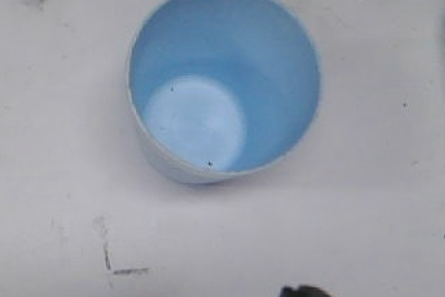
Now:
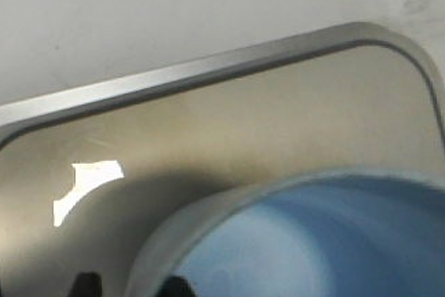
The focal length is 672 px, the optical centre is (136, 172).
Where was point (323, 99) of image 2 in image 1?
out of view
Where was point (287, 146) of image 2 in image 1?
out of view
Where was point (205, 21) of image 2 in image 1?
out of view
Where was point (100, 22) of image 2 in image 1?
out of view
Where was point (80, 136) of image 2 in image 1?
out of view
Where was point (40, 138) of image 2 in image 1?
out of view
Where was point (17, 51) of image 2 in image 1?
out of view
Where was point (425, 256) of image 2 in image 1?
out of view
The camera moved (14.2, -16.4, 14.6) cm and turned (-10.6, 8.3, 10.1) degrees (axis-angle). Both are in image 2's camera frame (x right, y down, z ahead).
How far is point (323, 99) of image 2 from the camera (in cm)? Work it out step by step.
Match in image 1: out of view, so can't triangulate
Depth by eye ~ 18.8 cm
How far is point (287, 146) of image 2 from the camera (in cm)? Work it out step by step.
Match in image 1: out of view, so can't triangulate
Depth by eye ~ 18.5 cm
